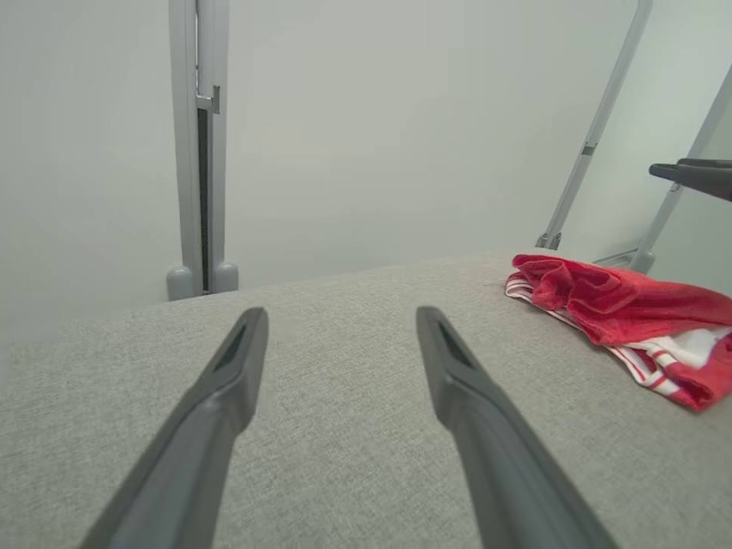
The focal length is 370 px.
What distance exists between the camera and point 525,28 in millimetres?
763

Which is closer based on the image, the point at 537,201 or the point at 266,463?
the point at 266,463

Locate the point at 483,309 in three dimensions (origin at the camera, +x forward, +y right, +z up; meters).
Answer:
(0.337, 0.104, -0.031)

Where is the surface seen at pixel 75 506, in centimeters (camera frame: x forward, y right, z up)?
(13.1, -11.2, -9.0)

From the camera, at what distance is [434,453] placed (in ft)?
0.60

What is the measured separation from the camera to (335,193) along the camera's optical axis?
68.6 cm

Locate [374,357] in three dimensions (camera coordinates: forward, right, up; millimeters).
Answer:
(246, 6, -55)

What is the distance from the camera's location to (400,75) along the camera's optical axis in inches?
25.69

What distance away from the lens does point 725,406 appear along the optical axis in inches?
10.35

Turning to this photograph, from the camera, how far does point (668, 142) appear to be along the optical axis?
134.3 cm

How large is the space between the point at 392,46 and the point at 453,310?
0.50 m

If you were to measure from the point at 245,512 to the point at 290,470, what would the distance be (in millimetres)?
26

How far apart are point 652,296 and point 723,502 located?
0.17 metres

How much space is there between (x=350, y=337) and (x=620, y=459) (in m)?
0.17

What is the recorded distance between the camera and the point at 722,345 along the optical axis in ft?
1.06

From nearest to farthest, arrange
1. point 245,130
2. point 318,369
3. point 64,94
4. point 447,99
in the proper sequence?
point 318,369, point 64,94, point 245,130, point 447,99

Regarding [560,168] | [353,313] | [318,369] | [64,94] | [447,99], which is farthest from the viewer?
[560,168]

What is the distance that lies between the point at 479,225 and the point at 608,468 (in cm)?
83.4

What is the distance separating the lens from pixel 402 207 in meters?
0.80

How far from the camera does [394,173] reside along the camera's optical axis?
74.4cm

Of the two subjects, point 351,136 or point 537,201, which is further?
point 537,201

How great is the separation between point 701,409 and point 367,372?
22.5 cm
